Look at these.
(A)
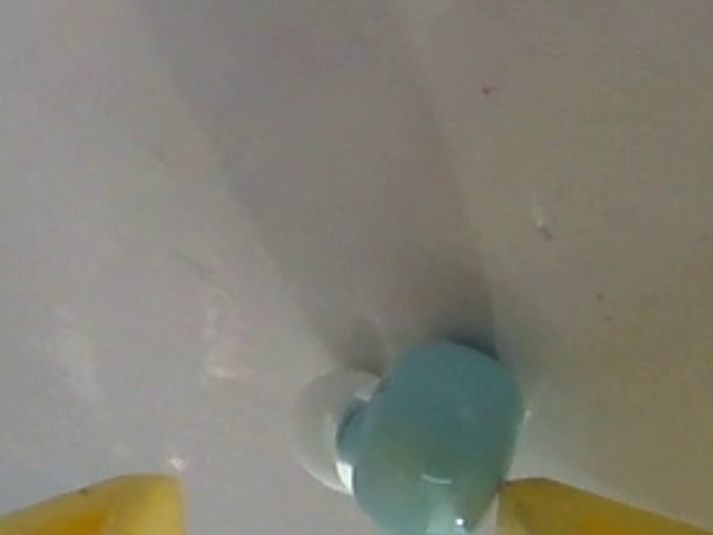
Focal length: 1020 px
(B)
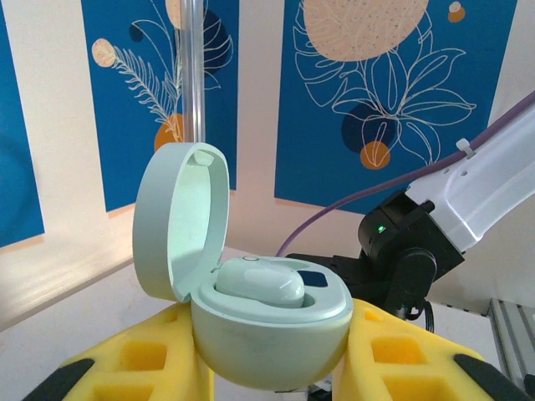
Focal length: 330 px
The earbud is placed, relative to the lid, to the right in this shot.
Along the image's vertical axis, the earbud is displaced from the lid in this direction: down.
